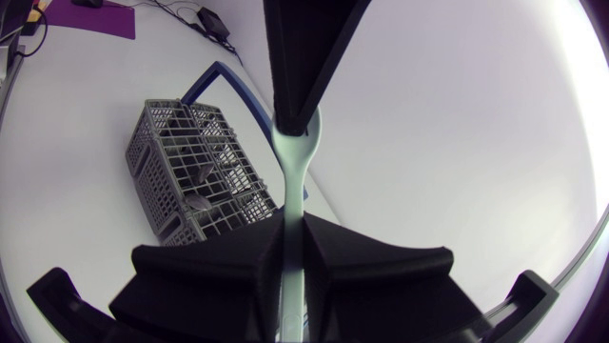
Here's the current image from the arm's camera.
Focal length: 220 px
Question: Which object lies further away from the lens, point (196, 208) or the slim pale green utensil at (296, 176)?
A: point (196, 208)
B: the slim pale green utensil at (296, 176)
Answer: A

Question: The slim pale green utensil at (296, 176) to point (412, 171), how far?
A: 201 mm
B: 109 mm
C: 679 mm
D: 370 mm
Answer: C

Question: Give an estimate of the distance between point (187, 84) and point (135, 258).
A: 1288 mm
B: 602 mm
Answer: B

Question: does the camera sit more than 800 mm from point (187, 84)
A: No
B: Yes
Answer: A

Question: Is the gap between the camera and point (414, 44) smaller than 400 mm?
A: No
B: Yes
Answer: A

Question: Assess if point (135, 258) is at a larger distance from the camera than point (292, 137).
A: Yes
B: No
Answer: B

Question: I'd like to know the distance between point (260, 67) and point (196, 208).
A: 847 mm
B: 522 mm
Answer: A

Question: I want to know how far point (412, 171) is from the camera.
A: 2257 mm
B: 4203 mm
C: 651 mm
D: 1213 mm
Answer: C

